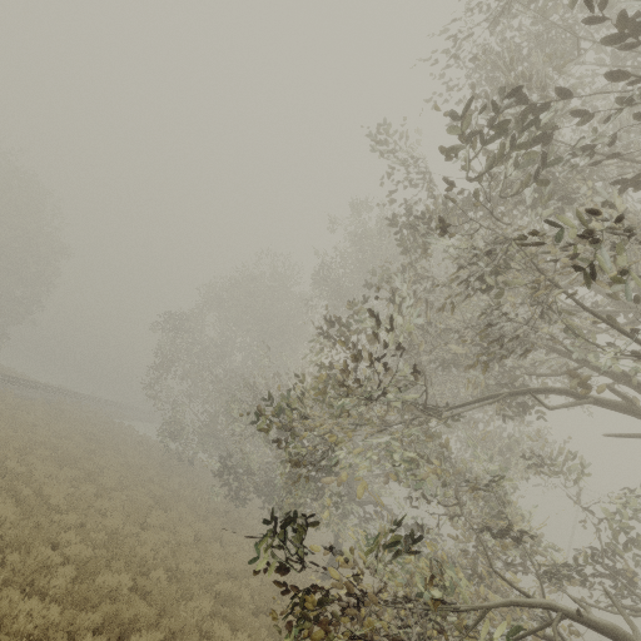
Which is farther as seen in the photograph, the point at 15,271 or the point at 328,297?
the point at 15,271

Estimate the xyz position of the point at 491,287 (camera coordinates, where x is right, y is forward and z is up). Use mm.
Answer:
(2277, 5514, 441)

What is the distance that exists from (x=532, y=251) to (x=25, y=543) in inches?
455

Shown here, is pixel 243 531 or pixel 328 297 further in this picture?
pixel 328 297

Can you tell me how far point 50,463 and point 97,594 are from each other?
812cm

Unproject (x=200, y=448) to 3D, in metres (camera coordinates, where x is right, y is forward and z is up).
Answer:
(-7.48, 24.47, -8.00)

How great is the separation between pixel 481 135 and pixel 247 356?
2804 centimetres

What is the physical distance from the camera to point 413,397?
7.06 m

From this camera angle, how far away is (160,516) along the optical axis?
1386 centimetres

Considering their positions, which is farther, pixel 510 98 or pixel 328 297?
pixel 328 297

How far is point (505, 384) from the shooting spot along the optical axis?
8.97 m

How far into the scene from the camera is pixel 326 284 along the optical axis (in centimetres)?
1980

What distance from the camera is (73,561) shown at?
8.82m

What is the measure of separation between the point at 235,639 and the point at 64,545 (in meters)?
4.78

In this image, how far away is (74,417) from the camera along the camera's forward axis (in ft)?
86.2

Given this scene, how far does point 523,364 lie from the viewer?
9151 mm

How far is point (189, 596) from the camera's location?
9.87 m

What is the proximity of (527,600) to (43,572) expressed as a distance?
29.4ft

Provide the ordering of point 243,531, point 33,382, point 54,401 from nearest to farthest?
point 243,531, point 54,401, point 33,382

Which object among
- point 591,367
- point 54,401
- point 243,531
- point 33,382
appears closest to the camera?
point 591,367

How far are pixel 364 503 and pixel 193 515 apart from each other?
23.2 ft

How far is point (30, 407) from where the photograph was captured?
73.5 feet

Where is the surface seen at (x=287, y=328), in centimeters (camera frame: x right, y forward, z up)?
(-252, 2957, -62)
